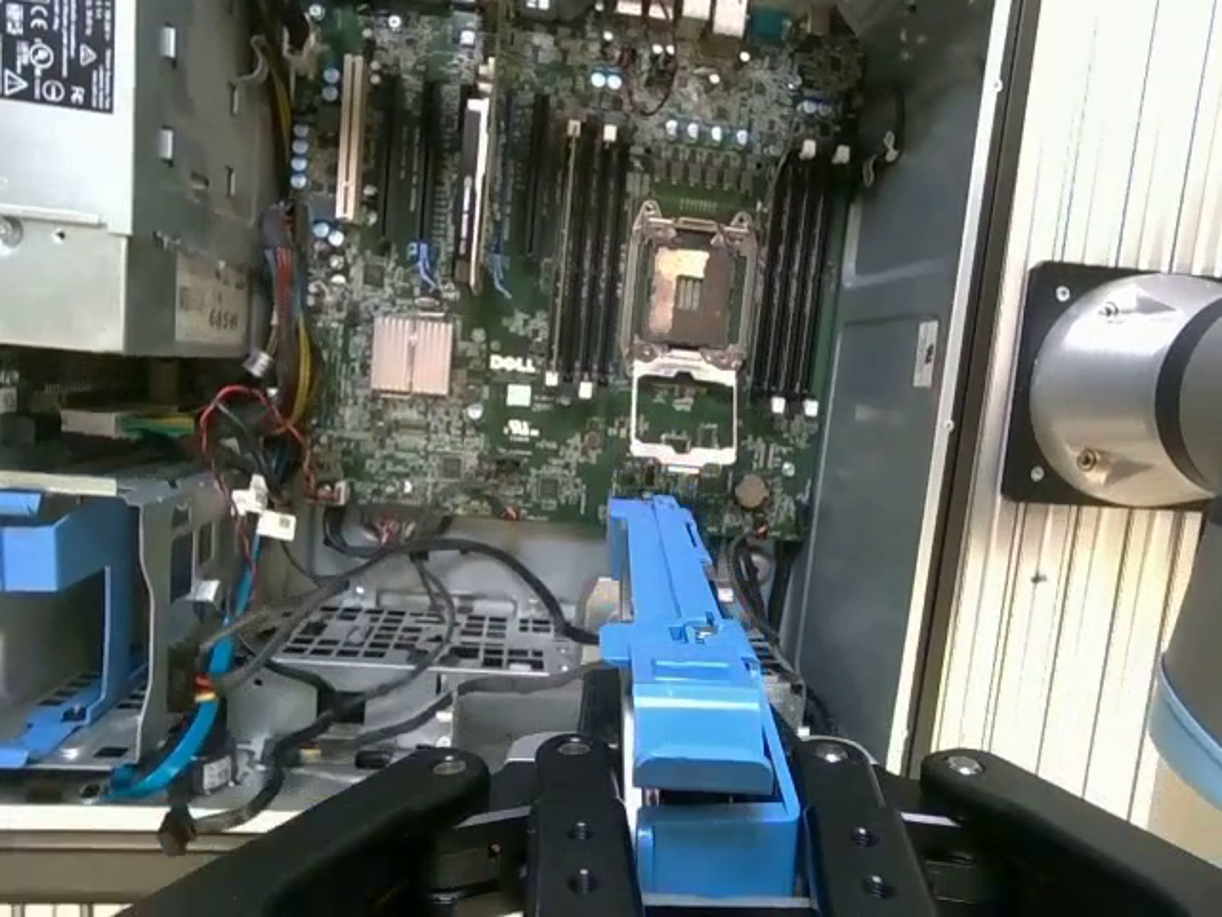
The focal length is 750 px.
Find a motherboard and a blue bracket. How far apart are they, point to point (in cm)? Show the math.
Motherboard: at (575, 209), depth: about 42.7 cm
Blue bracket: at (707, 734), depth: about 9.9 cm
Offset in the image plane: about 18.4 cm
Depth offset = 42.7 - 9.9 = 32.8 cm
Total distance = sqrt(offset in the image plane^2 + depth offset^2) = sqrt(18.4^2 + 32.8^2) = 37.6 cm
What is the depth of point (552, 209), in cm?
42.7
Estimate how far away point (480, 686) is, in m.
0.36
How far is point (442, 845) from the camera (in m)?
0.09
